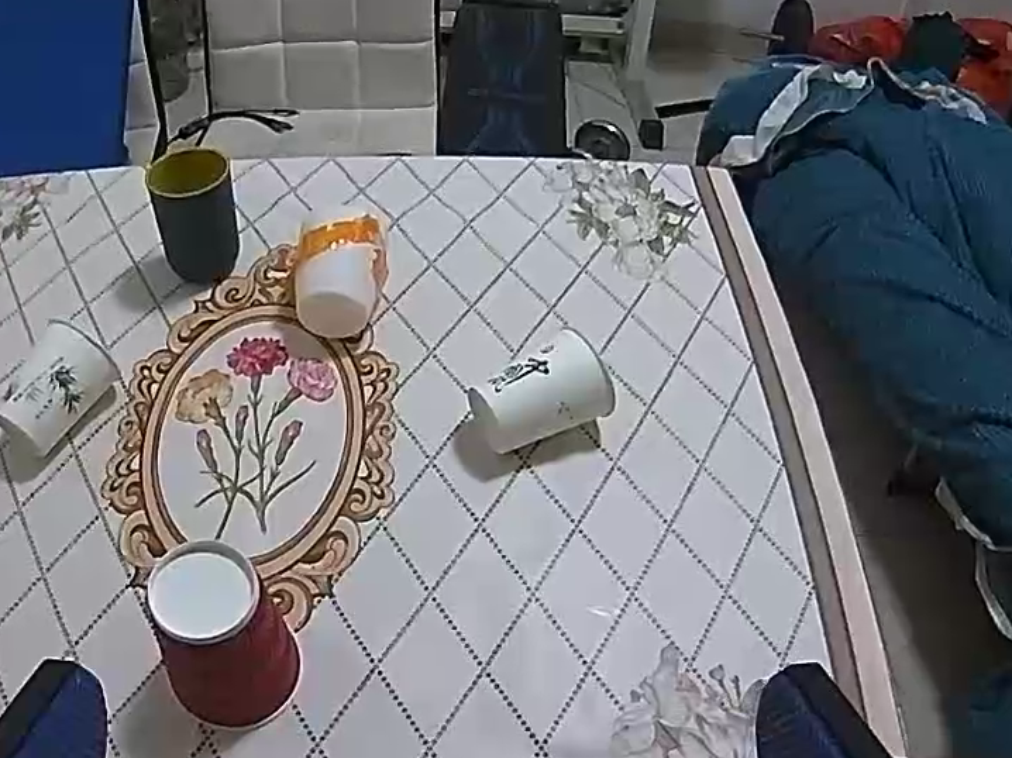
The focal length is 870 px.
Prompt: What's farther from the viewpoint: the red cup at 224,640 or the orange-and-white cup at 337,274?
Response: the orange-and-white cup

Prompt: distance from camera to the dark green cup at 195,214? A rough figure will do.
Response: 690 mm

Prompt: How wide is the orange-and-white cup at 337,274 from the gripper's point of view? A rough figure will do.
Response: 77 mm

